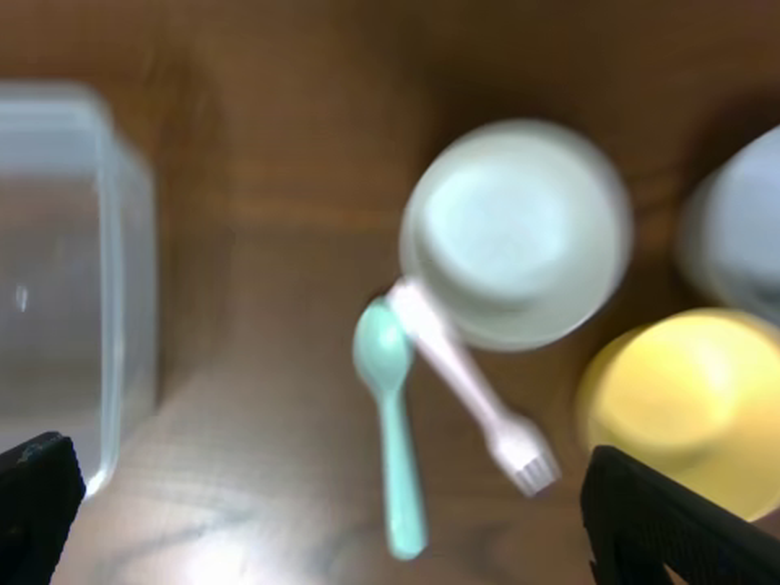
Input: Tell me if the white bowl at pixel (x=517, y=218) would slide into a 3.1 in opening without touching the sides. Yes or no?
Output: No.
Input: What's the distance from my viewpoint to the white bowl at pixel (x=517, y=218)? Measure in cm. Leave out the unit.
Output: 33.2
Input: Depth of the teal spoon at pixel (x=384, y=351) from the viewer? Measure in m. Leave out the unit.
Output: 0.329
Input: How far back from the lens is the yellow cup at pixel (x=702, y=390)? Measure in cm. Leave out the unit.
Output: 32.8
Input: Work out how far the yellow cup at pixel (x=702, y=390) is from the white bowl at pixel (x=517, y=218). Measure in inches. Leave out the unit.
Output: 6.2
